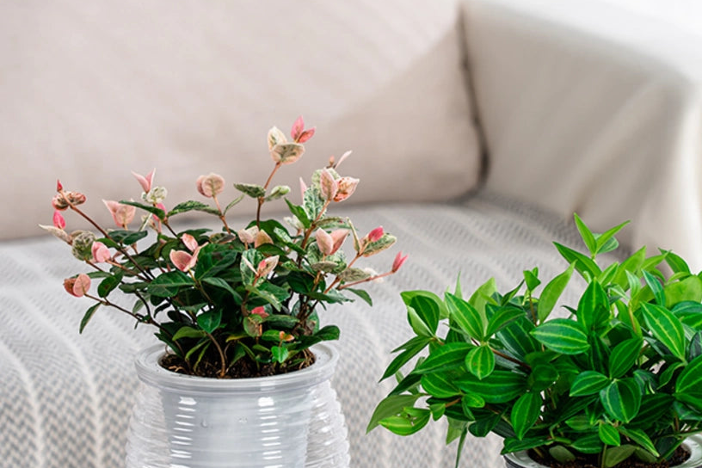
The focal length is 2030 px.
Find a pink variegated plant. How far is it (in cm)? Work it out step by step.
Pixel: (226, 266)
Edge pixels: (65, 281), (403, 261)
Size in the image = √((403 − 65)² + (281 − 261)²) = 339 px
Physical size ≈ 18.6 cm
Distance from the camera = focal length × physical size / size in the image = 2030 × 18.6 / 339 = 111.4 cm
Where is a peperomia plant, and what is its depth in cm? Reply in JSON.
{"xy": [597, 363], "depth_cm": 105.3}
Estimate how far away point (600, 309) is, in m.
1.058
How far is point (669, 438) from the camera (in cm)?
107.0
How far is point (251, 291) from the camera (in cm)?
108.2
